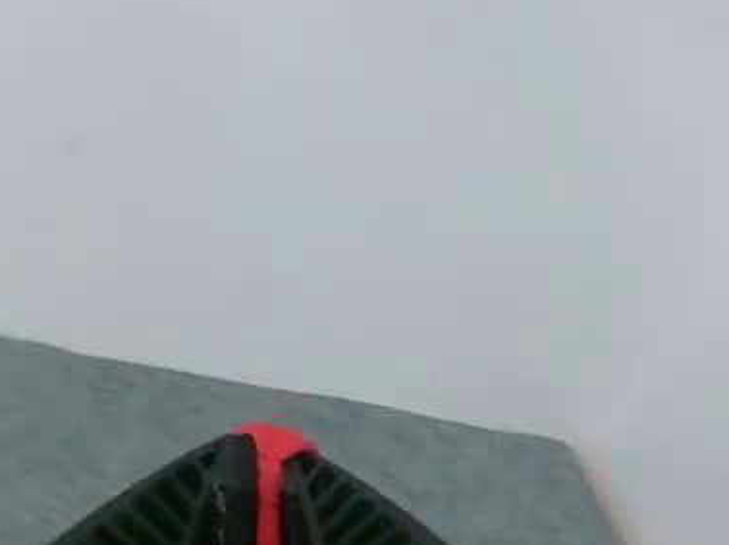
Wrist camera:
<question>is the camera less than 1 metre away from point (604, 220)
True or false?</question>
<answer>true</answer>
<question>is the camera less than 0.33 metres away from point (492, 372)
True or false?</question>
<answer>false</answer>
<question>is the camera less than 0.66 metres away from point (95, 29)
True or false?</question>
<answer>true</answer>
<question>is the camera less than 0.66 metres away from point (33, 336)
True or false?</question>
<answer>true</answer>
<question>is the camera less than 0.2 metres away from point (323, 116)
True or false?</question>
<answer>false</answer>
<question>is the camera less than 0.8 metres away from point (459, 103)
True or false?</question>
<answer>true</answer>
